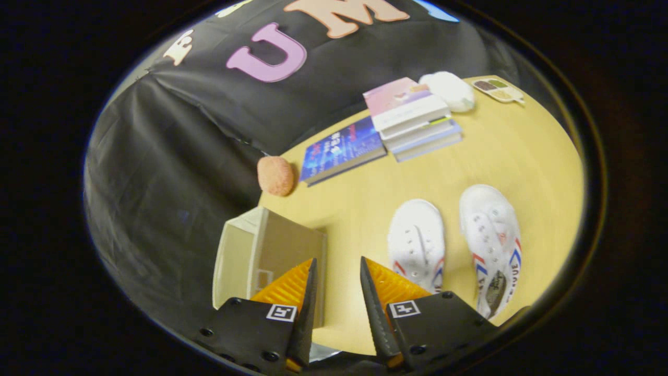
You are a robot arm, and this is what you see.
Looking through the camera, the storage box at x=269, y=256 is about 0.234 metres away.
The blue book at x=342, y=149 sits 0.458 metres from the camera.
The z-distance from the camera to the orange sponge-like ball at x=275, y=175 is 0.529 metres.
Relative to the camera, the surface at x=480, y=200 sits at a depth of 0.188 metres.
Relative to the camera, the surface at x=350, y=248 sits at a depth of 0.333 metres.
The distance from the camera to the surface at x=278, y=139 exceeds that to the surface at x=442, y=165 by 0.510 metres.
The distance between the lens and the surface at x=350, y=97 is 0.614 metres.
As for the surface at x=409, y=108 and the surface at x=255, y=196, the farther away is the surface at x=255, y=196.
